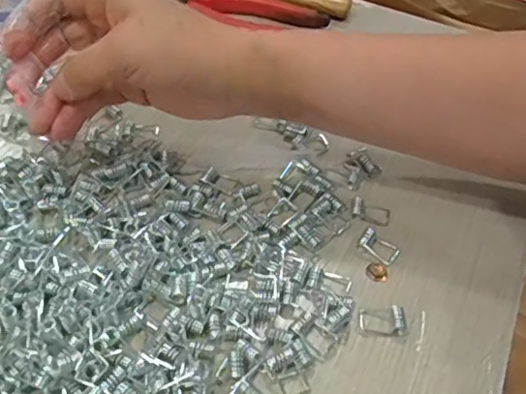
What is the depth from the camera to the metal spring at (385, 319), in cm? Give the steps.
Edge pixels: (358, 320), (406, 321)
True size across the line of sight ~ 2.4 cm
Size in the image = sqrt((406 - 358)**2 + (321 - 320)**2) = 48 px
Focal length ~ 570 px
Distance = focal length * true size / size in the image = 570 * 2.4 / 48 = 28.5 cm
